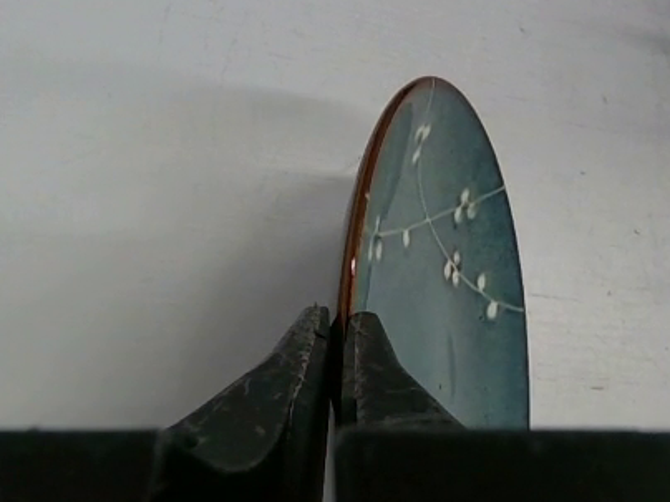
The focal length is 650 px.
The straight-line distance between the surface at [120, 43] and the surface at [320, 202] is 0.12 metres.
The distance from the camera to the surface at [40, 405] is 0.26 metres.
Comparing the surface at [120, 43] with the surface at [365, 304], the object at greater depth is the surface at [120, 43].
